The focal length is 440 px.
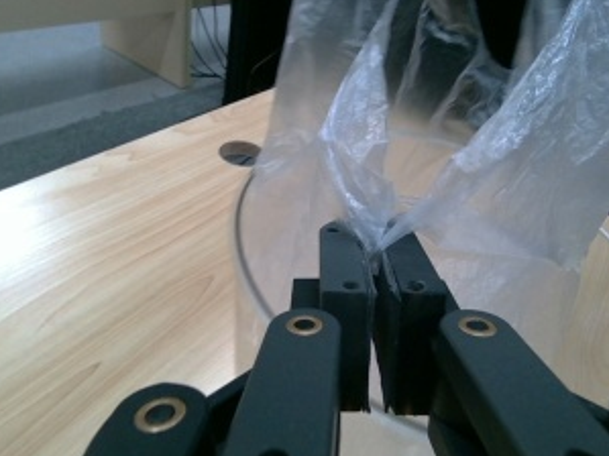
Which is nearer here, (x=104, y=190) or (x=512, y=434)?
(x=512, y=434)

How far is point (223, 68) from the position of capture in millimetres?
2104

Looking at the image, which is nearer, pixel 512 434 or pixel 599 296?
pixel 512 434

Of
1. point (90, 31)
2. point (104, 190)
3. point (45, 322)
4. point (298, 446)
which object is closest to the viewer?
point (298, 446)

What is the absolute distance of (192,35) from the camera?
1941 mm

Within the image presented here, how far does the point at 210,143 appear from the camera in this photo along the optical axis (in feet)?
1.57

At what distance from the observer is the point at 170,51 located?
6.304ft

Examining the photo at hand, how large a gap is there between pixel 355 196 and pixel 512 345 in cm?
6.4

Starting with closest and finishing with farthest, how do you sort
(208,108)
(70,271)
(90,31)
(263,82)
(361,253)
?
(361,253) < (70,271) < (263,82) < (208,108) < (90,31)

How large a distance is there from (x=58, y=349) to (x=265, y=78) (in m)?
1.55

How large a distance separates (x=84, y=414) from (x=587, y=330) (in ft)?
1.25

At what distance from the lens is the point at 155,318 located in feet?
0.99

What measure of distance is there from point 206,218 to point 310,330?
32.8cm

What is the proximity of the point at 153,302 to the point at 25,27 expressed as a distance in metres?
1.45

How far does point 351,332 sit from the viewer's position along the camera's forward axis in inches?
3.18

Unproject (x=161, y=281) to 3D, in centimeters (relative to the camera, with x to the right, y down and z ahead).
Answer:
(-10.4, 3.9, 32.7)

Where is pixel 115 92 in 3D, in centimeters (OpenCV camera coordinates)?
(-77.2, -55.4, 183.7)

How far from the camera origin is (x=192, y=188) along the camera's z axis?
417 millimetres

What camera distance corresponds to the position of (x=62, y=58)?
1.98 metres

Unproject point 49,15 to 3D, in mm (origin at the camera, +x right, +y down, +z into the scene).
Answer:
(-790, -662, 1402)

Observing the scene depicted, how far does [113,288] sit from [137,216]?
78 millimetres

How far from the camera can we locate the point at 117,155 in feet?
1.42

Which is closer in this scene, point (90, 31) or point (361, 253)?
point (361, 253)
